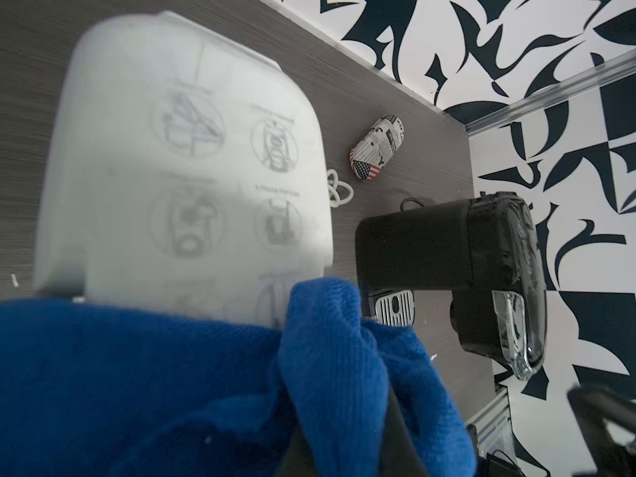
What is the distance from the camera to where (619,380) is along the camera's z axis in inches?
21.31

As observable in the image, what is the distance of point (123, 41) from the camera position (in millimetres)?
92

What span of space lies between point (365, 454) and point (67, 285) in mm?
88

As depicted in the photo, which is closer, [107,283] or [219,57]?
[107,283]

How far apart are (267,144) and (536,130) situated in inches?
34.66

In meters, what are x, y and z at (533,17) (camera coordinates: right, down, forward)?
(0.407, -0.392, 0.452)

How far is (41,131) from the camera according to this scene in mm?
257

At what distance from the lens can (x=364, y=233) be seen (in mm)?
434

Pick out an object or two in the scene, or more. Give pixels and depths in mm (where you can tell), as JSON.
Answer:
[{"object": "black coffee machine", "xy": [451, 263], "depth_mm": 317}, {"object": "crumpled blue cloth", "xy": [161, 391]}, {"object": "white coffee machine", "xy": [181, 165], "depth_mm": 92}]

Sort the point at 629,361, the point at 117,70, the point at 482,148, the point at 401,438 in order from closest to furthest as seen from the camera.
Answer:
the point at 401,438 < the point at 117,70 < the point at 629,361 < the point at 482,148

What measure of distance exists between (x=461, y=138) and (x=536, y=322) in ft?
2.035

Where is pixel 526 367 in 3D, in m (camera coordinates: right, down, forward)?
(0.229, 0.134, 0.276)

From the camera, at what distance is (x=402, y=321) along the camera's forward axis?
0.470 meters

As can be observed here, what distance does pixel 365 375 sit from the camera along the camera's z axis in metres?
0.067

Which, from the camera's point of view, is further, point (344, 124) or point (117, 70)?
point (344, 124)

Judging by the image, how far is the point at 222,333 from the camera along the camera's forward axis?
90mm

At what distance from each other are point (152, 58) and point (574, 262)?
87.2 centimetres

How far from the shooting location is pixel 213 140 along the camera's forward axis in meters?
0.099
